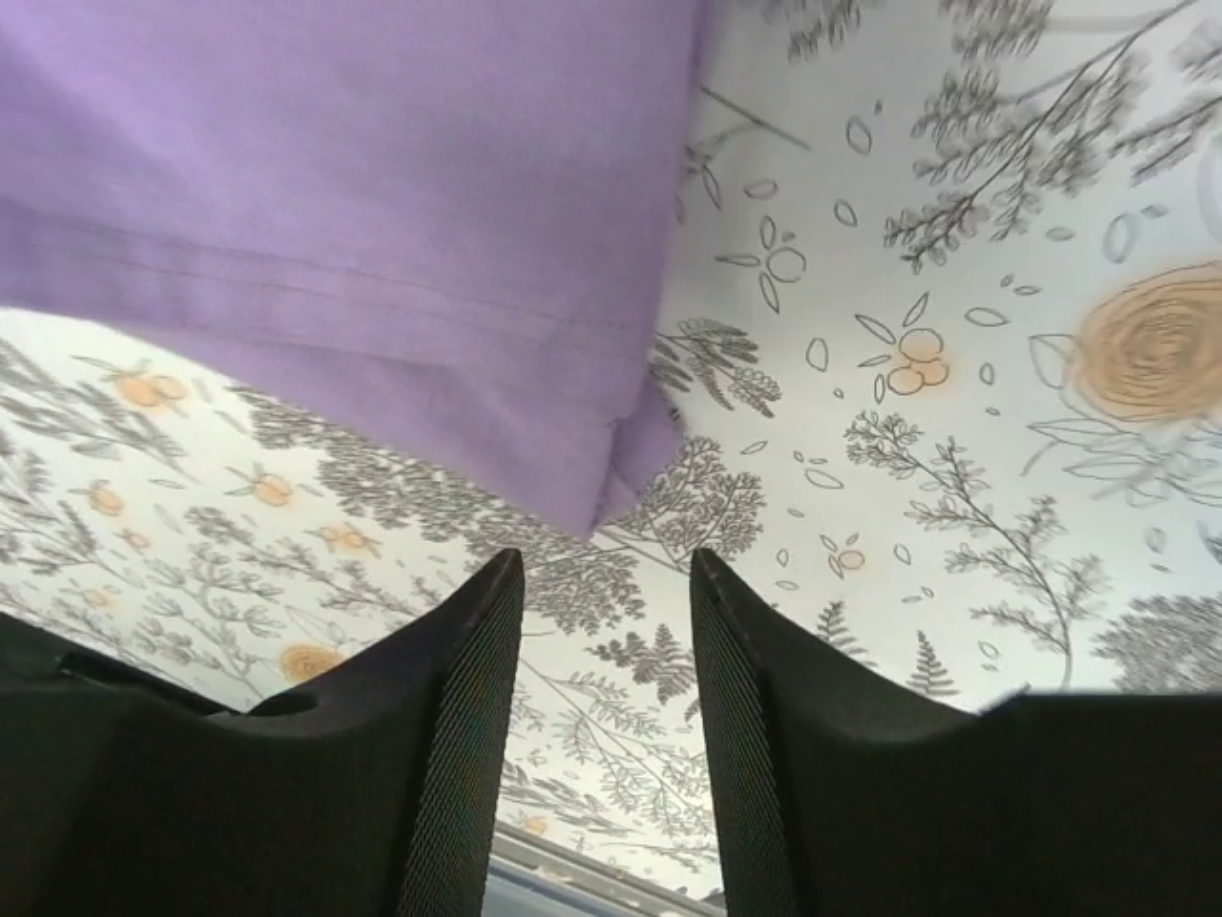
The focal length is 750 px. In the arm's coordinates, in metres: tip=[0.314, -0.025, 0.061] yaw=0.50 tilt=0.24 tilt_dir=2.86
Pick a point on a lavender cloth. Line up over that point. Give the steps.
Lavender cloth: pixel (384, 209)
Going straight down, the gripper lands at: (644, 402)
Error right in the picture: about -0.061 m
Error up in the picture: about 0.046 m
Picture right, in the arm's axes = (cos(yaw), sin(yaw)) = (cos(0.50), sin(0.50)) = (0.878, 0.479)
Picture up, in the arm's axes = (-sin(yaw), cos(yaw)) = (-0.479, 0.878)
Move = error right * picture right + error up * picture up = -0.061 * (0.878, 0.479) + 0.046 * (-0.479, 0.878) = (-0.076, 0.011) m
New position = tip + move = (0.314, -0.025) + (-0.076, 0.011) = (0.238, -0.014) m
Length of the move = sqrt((-0.076)^2 + 0.011^2) = 0.077 m
Lined up before the move (within 0.02 m)? 0.077 >= 0.02, so no
